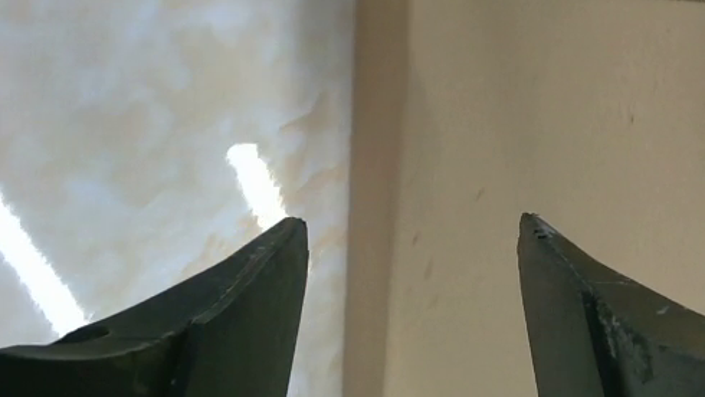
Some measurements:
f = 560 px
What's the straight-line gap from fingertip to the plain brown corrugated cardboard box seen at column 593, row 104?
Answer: 0.113 m
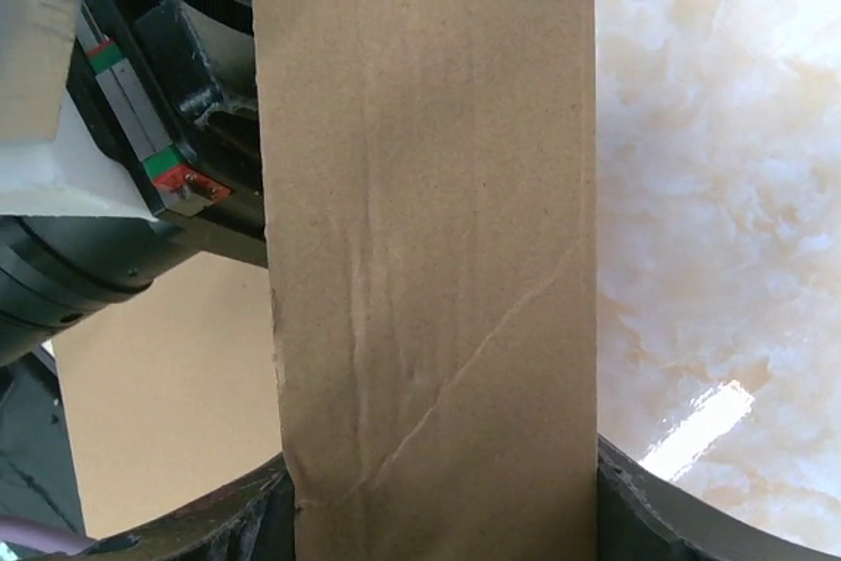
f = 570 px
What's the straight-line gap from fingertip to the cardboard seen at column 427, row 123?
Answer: 0.079 m
